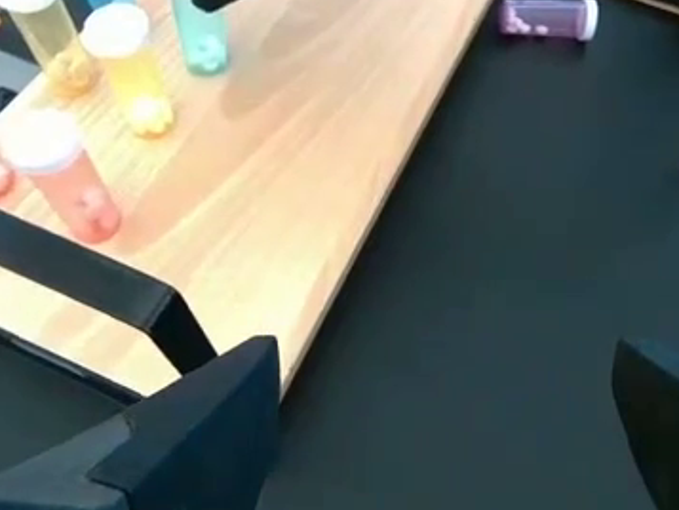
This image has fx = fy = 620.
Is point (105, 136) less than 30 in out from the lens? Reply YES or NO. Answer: YES
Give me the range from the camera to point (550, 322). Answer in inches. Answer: 12.5
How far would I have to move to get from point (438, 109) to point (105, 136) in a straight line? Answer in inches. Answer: 7.7
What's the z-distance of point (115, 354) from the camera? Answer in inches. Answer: 10.3
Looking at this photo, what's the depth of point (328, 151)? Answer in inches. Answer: 12.4
